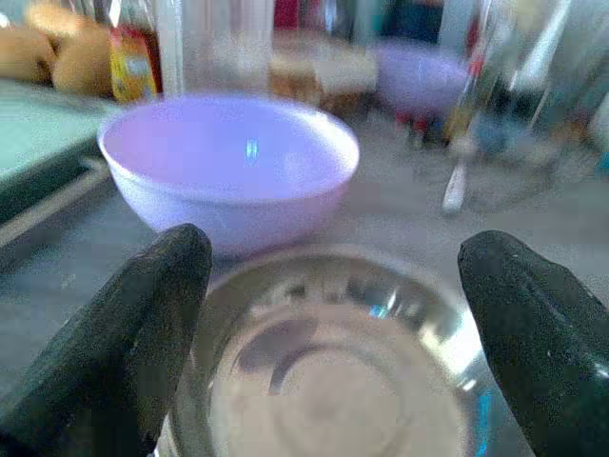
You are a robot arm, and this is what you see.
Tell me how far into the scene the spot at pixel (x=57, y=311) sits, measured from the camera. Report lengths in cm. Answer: ~17.8 cm.
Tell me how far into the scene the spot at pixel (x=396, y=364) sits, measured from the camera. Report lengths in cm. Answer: ~16.4 cm.
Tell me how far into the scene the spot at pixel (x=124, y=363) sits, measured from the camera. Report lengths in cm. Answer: ~5.8 cm.
